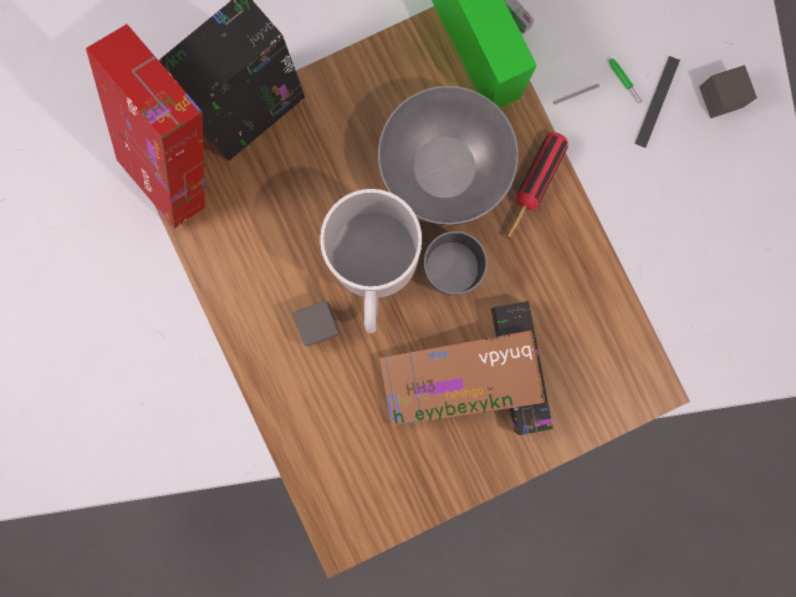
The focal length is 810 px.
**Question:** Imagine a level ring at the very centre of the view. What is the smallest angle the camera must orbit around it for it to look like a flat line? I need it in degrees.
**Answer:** 86

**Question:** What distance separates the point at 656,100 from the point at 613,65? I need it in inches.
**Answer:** 2.2

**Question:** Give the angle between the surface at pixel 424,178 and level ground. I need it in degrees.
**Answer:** 1

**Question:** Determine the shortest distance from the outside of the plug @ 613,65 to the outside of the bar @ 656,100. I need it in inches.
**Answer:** 0.4

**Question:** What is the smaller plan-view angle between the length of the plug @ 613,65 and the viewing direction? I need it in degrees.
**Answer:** 36

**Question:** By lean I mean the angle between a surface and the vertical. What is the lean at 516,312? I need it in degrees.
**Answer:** 90

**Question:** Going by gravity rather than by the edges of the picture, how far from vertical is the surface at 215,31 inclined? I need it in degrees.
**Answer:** 90

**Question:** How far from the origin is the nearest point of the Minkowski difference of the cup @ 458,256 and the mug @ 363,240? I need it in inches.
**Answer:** 0.2

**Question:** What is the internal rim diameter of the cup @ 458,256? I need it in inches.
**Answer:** 2.2

